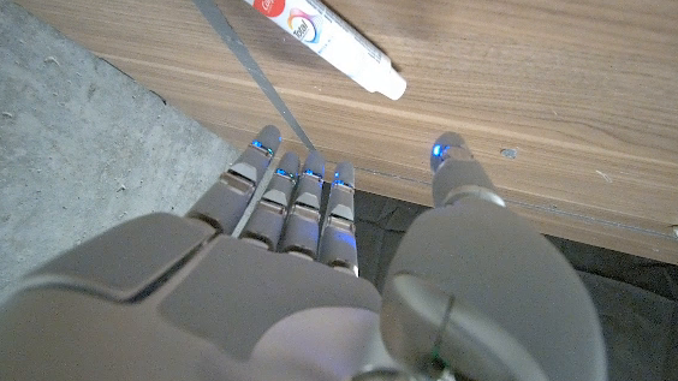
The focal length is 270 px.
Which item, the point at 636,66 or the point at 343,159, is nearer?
the point at 636,66

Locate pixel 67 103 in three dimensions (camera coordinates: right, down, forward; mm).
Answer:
(-314, -93, 320)

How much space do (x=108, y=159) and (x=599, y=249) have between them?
1119 millimetres

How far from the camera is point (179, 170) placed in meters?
0.51

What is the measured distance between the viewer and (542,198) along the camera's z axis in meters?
0.40

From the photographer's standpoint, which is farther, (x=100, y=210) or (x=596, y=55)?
(x=100, y=210)

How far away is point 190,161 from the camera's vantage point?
0.53 meters

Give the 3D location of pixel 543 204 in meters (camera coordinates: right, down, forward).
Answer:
(0.342, 0.022, 0.432)

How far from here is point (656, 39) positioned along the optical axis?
0.12 m

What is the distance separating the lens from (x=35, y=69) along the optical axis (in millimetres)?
288

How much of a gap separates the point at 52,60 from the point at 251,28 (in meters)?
0.26

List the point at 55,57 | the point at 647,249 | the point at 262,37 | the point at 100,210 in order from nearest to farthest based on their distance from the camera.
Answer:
the point at 262,37, the point at 55,57, the point at 100,210, the point at 647,249

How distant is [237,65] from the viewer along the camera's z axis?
26.2 centimetres

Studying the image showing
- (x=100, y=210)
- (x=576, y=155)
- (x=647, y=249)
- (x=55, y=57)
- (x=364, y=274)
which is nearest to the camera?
(x=576, y=155)

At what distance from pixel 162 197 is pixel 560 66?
1.825 feet

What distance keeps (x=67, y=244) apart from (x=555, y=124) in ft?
1.82

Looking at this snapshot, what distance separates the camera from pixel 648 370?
690mm

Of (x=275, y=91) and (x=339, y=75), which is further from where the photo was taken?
(x=275, y=91)

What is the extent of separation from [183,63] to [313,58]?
163 millimetres

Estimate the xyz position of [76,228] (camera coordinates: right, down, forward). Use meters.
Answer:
(-0.341, 0.046, 0.359)

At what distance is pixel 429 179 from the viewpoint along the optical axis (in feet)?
1.54

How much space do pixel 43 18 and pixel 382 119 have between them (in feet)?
1.16

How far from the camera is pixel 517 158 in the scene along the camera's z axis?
11.43 inches
